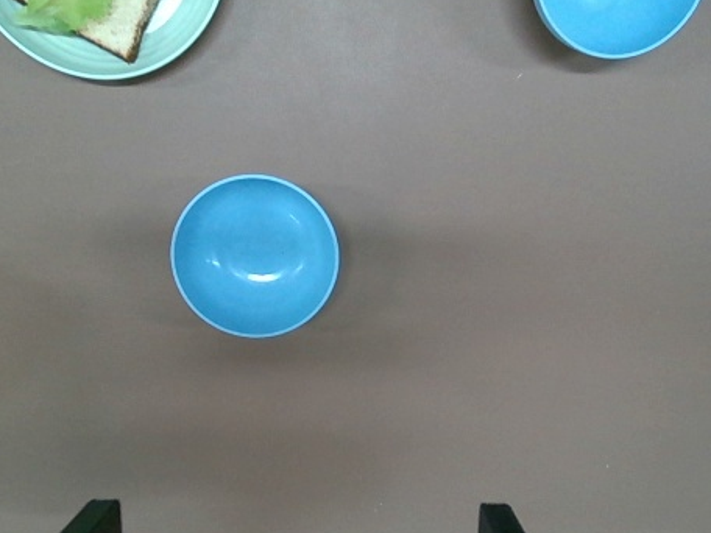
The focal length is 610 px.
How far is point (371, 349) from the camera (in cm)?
56.8
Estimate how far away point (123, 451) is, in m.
0.582
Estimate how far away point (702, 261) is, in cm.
56.1
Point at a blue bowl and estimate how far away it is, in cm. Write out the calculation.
Pixel: (254, 250)
Opposite edges: (170, 256), (339, 256)
Size in pixels = 339 - 170 = 169 px
Actual size: about 13.6 cm
Distance = focal length * actual size / size in pixels = 610 * 13.6 / 169 = 49.1 cm
